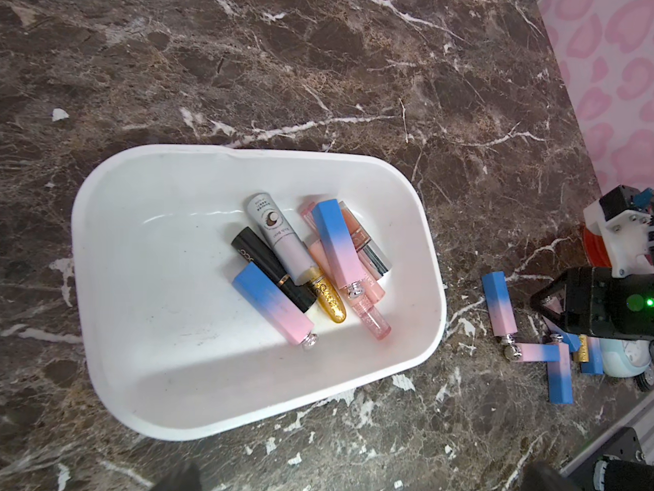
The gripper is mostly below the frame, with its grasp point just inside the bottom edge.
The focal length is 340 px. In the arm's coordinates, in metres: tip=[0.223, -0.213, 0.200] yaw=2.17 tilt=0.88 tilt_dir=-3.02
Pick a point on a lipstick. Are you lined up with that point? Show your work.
Lipstick: at (260, 292)
Going straight down, the gripper lands at: (238, 423)
Gap right in the image ≈ 0.003 m
Gap up in the image ≈ 0.091 m
Image right, in the arm's axes = (cos(yaw), sin(yaw)) = (cos(2.17), sin(2.17)) = (-0.564, 0.826)
Image up, in the arm's axes = (-sin(yaw), cos(yaw)) = (-0.826, -0.564)
Move = gap right × image right + gap up × image up = 0.003 × (-0.564, 0.826) + 0.091 × (-0.826, -0.564) = (-0.077, -0.049) m
New position = tip + move = (0.223, -0.213) + (-0.077, -0.049) = (0.146, -0.262) m
Length of the move = √((-0.077)² + (-0.049)²) = 0.091 m
Lined up (within 0.02 m)? 0.091 ≥ 0.02, so no
